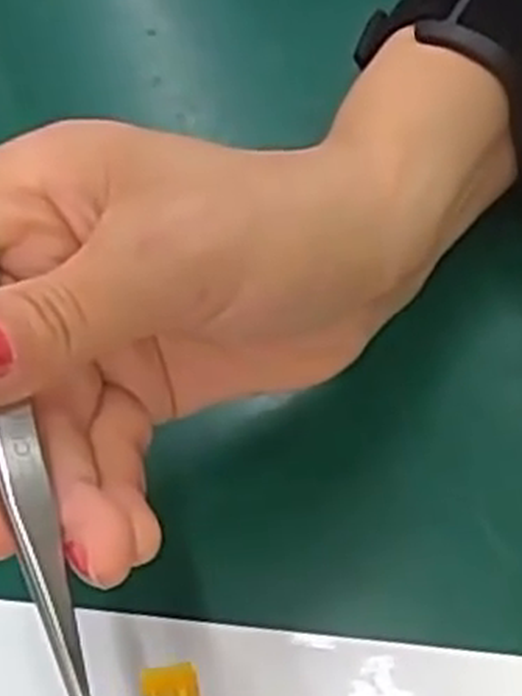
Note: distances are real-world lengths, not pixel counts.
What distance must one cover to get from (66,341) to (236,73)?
0.446 metres

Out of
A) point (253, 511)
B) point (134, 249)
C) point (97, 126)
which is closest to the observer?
point (134, 249)

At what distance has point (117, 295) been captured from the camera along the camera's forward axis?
200mm

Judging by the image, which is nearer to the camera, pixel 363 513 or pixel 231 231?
pixel 231 231

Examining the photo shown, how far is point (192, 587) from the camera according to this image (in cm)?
26.6

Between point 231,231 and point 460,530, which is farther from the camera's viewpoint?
point 460,530

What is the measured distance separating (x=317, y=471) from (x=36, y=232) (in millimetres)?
105

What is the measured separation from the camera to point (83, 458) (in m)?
0.210

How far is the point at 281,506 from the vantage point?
276mm

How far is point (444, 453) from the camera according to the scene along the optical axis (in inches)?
10.98

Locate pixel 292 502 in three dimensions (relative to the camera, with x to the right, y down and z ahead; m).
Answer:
(0.008, 0.042, 0.276)

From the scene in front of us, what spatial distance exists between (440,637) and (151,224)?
0.405 ft

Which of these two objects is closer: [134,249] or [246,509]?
[134,249]

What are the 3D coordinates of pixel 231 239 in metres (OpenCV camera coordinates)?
(-0.006, -0.022, 0.206)

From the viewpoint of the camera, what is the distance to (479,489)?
27.1 centimetres

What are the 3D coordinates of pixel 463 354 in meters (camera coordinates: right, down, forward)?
(0.058, 0.002, 0.291)

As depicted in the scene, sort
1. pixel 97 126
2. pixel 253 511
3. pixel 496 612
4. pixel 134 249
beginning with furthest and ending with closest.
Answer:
1. pixel 253 511
2. pixel 496 612
3. pixel 97 126
4. pixel 134 249

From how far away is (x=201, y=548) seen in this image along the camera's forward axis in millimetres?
272

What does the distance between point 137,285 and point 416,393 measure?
0.115 metres

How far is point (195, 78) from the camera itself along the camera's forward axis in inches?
24.69

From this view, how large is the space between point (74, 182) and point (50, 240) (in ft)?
0.046

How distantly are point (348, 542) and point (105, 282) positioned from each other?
0.108 meters

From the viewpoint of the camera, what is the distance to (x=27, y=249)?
0.727 feet
